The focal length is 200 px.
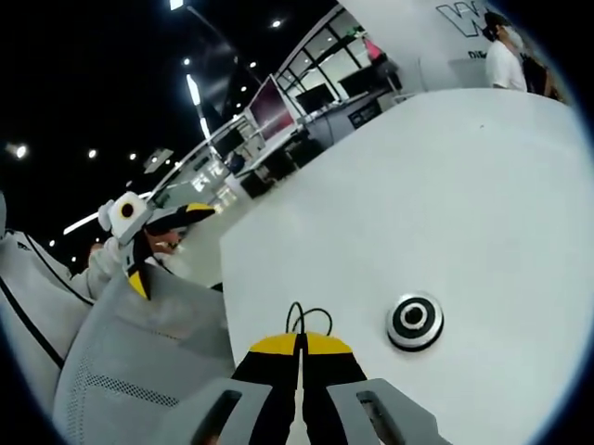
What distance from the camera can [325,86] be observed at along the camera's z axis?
6.932 feet

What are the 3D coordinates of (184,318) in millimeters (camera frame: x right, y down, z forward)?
(-177, 127, 244)

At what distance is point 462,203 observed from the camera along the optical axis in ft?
0.525

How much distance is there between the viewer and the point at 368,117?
5.756 ft

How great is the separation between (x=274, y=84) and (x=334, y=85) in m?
3.580

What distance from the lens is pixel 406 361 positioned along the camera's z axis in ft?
0.333

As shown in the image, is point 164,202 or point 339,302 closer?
point 339,302

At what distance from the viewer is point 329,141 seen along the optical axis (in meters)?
2.173

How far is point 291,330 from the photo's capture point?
0.596ft

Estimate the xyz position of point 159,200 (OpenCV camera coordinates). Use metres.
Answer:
(-3.658, -0.925, 4.109)

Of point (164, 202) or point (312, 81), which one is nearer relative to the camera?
point (312, 81)

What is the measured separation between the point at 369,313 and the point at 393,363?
0.166 ft

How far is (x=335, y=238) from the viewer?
0.253 m

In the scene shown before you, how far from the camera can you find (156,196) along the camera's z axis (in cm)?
404.9

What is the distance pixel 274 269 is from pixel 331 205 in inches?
5.57

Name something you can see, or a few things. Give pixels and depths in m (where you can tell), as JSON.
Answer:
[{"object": "thin rubber ring", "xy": [311, 318]}, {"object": "metal wheel", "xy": [415, 321], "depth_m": 0.104}]

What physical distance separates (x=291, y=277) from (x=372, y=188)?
0.184 metres
